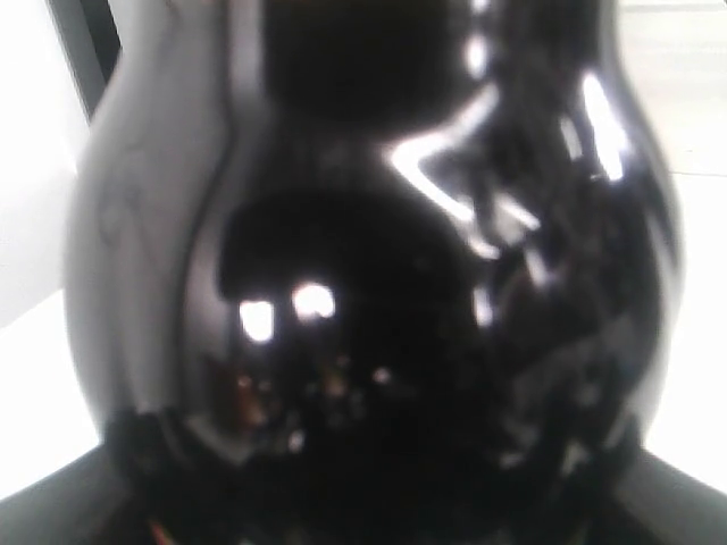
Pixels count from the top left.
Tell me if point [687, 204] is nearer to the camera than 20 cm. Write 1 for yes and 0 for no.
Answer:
0
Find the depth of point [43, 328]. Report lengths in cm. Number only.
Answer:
48.0
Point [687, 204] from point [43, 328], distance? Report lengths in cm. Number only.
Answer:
59.1
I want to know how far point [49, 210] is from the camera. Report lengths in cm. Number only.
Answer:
91.5
